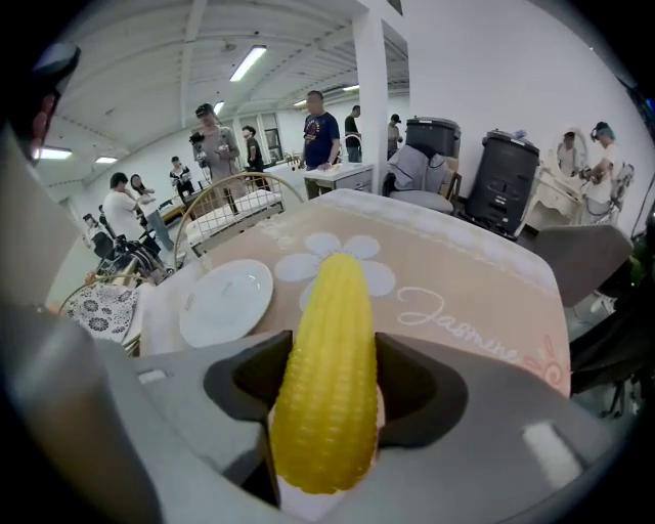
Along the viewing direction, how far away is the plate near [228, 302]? 0.189 meters.
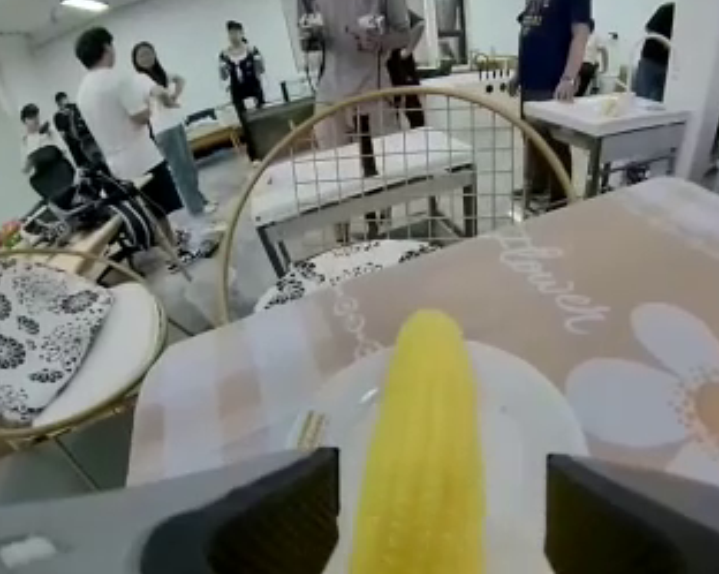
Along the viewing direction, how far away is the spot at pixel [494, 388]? 0.180 meters.
